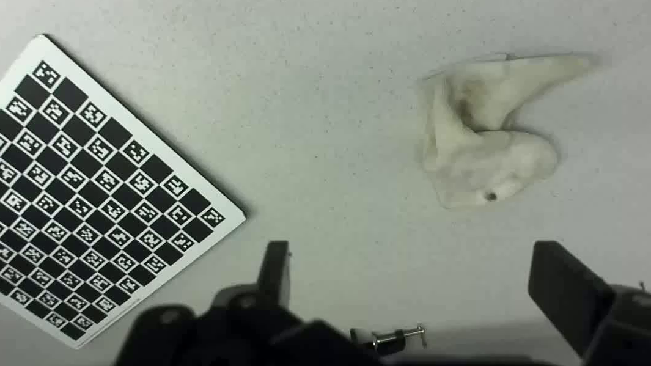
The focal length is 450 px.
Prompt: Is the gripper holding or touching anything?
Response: Nothing that can be seen

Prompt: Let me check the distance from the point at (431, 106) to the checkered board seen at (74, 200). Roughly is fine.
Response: 46 centimeters.

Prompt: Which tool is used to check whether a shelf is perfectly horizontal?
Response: A spirit level

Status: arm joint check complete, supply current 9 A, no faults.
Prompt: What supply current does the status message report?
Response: The supply current is reported as 9 A.

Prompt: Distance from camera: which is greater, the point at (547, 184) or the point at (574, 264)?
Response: The point at (547, 184).

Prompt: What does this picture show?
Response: It shows a robot gripper's view of a light surface with a checkered marker board and a crumpled off-white item on it.

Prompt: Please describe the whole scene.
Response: A pale, speckled surface is seen from above, with a black-and-white checkered marker board on the left and a crumpled whitish item with a small dark spot at the upper right. Dark gripper parts reach in from the bottom corners. A small metal and black piece of hardware shows near the bottom edge.

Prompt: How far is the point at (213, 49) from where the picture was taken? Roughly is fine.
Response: 49 centimeters.

